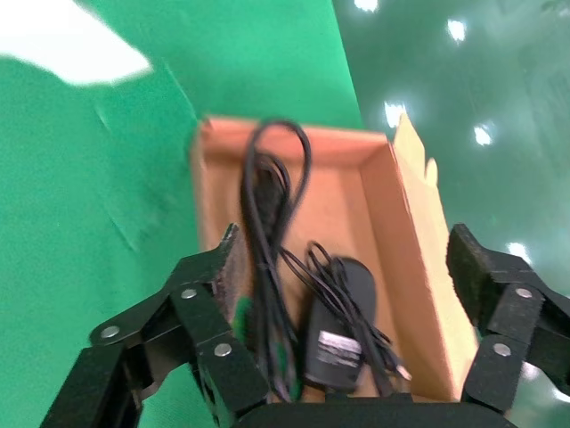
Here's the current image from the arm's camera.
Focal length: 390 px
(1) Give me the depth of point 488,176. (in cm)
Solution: 170.2
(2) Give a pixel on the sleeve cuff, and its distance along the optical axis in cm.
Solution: not in the image
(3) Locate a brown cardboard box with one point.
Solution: 404,224
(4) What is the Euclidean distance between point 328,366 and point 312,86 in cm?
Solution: 29.7
